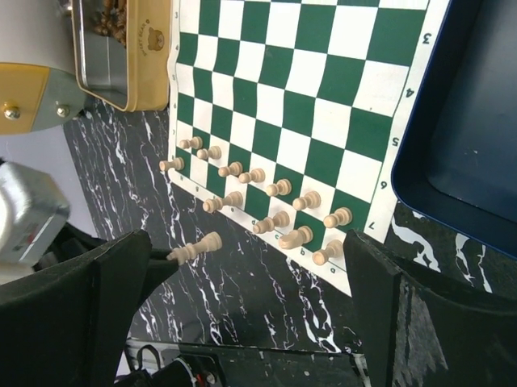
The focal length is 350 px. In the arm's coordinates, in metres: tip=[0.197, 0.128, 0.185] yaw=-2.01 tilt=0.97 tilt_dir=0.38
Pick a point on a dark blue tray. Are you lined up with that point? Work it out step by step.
Dark blue tray: at (498, 168)
Where the gripper would land if lowered straight down: (415, 177)
Offset right in the image ≈ 0.053 m
Offset up in the image ≈ 0.014 m
Image right, in the arm's axes = (cos(yaw), sin(yaw)) = (cos(-2.01), sin(-2.01)) = (-0.425, -0.905)
Image up, in the arm's axes = (-sin(yaw), cos(yaw)) = (0.905, -0.425)
Move = offset right × image right + offset up × image up = 0.053 × (-0.425, -0.905) + 0.014 × (0.905, -0.425) = (-0.010, -0.054) m
Goal = tip + move = (0.197, 0.128) + (-0.010, -0.054) = (0.187, 0.074) m
Length of the move = √((-0.010)² + (-0.054)²) = 0.055 m
Lined up (within 0.02 m)? 0.055 ≥ 0.02, so no
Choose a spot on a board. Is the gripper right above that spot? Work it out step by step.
Board: at (296, 74)
Where the gripper would land if lowered straight down: (415, 177)
Offset right in the image ≈ -0.115 m
Offset up in the image ≈ 0.078 m
Image right, in the arm's axes = (cos(yaw), sin(yaw)) = (cos(-2.01), sin(-2.01)) = (-0.425, -0.905)
Image up, in the arm's axes = (-sin(yaw), cos(yaw)) = (0.905, -0.425)
Move = offset right × image right + offset up × image up = -0.115 × (-0.425, -0.905) + 0.078 × (0.905, -0.425) = (0.119, 0.071) m
Goal = tip + move = (0.197, 0.128) + (0.119, 0.071) = (0.316, 0.199) m
Length of the move = √(0.119² + 0.071²) = 0.139 m
Lined up (within 0.02 m)? 0.139 ≥ 0.02, so no
